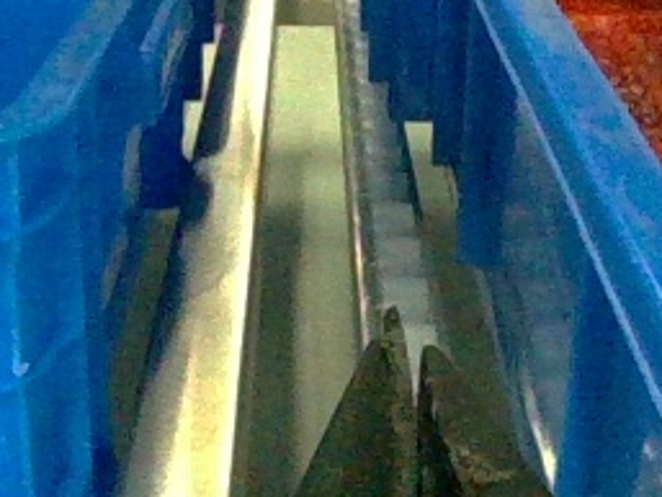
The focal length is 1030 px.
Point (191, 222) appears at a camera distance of 50.5cm.
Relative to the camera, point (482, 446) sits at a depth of 8.6cm.
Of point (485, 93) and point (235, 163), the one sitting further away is point (235, 163).
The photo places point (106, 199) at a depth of 33.1cm.
